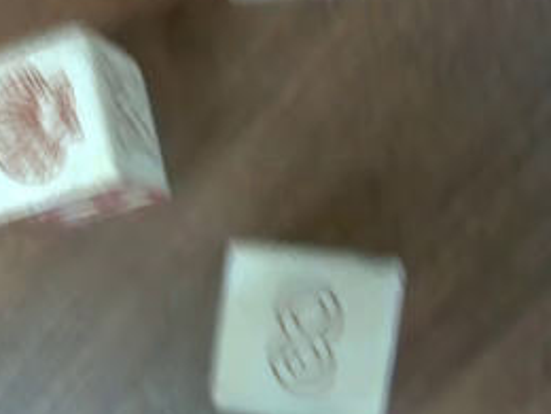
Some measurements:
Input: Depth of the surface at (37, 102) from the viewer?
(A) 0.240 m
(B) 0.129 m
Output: B
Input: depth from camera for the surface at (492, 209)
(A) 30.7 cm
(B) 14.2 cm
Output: B
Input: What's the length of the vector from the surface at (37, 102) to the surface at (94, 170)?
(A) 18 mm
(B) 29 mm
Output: A
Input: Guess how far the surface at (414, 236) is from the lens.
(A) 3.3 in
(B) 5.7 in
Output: B
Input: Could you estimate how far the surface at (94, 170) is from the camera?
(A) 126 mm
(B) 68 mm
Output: A
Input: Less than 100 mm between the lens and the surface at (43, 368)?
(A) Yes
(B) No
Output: B
